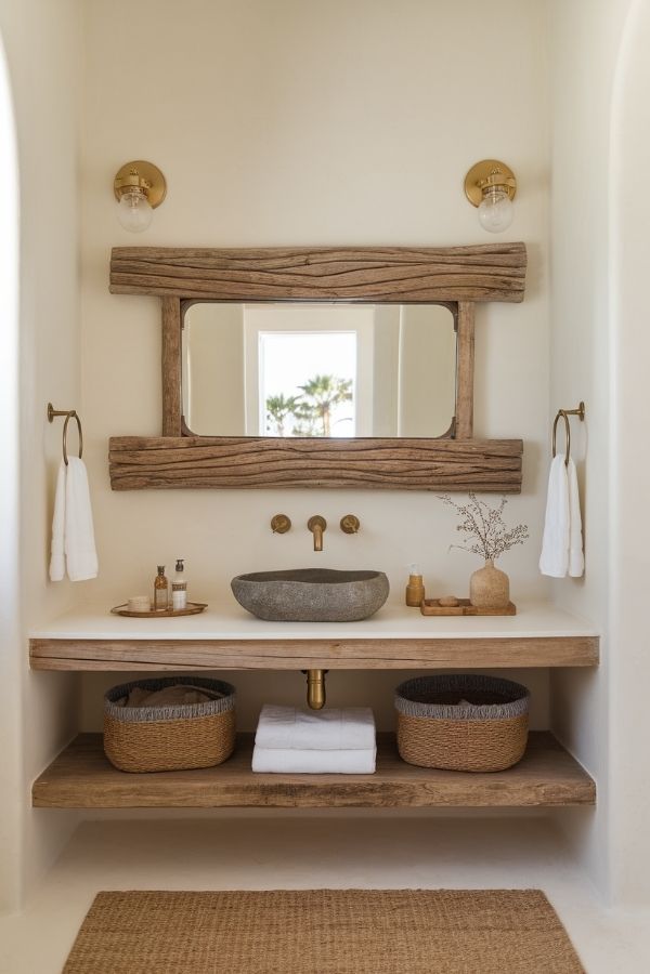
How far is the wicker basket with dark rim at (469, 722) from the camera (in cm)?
248.2
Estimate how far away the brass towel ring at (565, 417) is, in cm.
260.1
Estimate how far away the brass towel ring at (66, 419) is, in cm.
255.7
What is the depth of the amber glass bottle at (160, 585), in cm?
272.5
